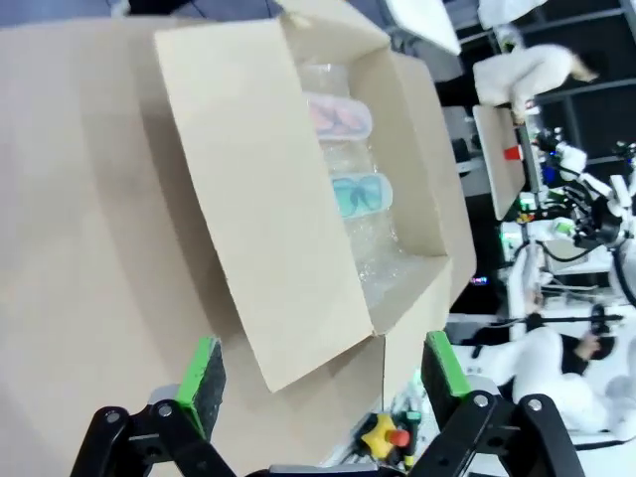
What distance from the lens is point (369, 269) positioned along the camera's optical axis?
0.51 meters

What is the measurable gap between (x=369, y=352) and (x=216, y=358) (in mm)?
446

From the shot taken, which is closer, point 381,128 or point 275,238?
point 275,238

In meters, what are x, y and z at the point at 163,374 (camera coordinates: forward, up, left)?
(0.299, -0.121, 0.143)

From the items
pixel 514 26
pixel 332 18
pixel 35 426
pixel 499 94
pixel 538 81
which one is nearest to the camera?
pixel 35 426

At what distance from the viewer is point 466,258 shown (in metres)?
0.90

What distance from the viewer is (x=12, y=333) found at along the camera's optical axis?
0.20 m

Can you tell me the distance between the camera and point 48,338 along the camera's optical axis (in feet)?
0.73

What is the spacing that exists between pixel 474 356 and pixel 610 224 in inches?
18.93

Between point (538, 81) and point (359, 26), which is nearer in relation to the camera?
point (359, 26)

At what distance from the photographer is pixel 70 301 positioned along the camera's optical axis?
0.798 feet

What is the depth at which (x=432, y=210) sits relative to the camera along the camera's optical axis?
553mm

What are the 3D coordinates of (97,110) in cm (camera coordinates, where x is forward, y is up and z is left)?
(27.3, 12.3, 20.3)

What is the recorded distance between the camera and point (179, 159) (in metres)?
0.34

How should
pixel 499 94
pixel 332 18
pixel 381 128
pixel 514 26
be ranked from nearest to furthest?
pixel 332 18 < pixel 381 128 < pixel 499 94 < pixel 514 26

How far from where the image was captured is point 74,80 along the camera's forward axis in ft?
0.84

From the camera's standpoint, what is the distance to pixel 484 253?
78.00 inches

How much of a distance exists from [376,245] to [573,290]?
200.85 inches

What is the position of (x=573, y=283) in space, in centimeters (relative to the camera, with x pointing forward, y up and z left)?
(416.2, -56.1, -361.3)

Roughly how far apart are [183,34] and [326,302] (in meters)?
0.28

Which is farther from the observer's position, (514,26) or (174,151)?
(514,26)

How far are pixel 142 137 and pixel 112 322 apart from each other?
17.3cm

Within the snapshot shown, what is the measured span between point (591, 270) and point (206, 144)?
4.97 meters
